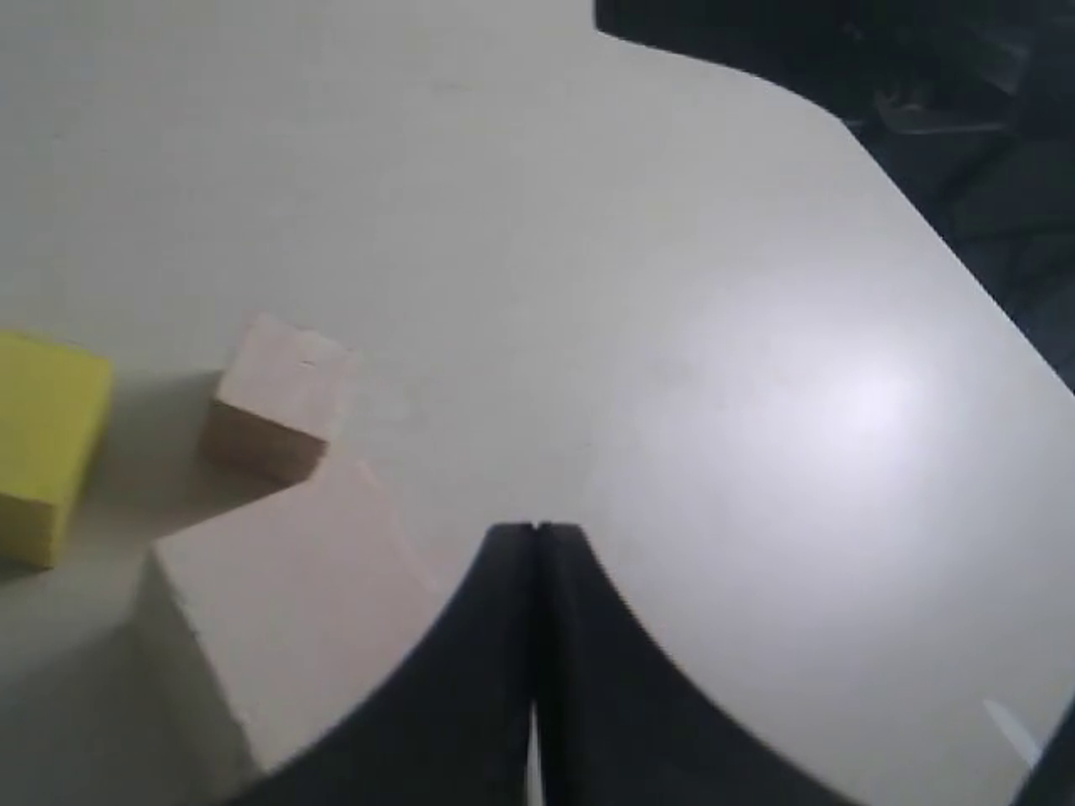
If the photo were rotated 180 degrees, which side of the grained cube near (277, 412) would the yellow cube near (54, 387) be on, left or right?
right
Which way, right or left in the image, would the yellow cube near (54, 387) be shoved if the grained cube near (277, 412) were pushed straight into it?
left
